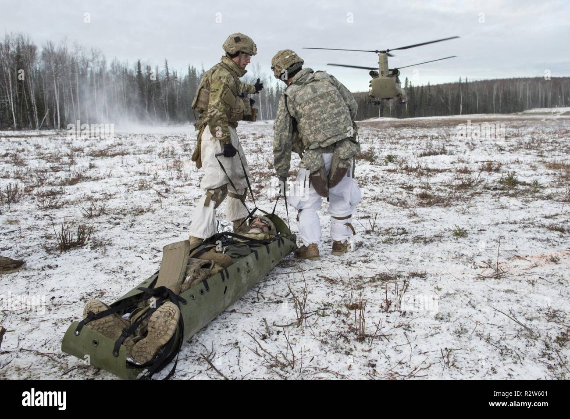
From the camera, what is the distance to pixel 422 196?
7.25 metres

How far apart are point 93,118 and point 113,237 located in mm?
53195

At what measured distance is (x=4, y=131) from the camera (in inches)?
1112

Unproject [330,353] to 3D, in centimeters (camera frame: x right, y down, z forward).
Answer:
(31, 98, 246)

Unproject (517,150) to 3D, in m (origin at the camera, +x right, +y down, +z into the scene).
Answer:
(8.15, -2.06, 12.72)

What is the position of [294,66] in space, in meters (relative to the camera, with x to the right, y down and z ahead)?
(0.12, -1.69, 4.29)

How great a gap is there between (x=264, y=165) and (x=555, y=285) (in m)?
8.51

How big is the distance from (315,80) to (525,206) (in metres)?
4.56

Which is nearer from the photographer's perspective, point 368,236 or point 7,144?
point 368,236

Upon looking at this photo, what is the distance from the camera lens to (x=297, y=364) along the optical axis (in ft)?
7.68

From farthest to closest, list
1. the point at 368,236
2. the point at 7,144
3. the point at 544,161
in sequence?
1. the point at 7,144
2. the point at 544,161
3. the point at 368,236

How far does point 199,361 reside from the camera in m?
2.40

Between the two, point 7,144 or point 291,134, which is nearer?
point 291,134

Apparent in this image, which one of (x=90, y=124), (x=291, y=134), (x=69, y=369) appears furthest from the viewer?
(x=90, y=124)

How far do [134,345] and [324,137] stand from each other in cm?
285

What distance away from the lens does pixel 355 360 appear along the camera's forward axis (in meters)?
2.38

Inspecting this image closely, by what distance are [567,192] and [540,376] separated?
6.27m

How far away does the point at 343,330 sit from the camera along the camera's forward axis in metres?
2.73

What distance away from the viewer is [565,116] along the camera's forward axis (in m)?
38.1

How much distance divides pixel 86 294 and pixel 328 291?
2.27 m

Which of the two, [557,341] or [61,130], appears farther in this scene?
[61,130]

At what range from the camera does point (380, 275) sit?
3.72 metres
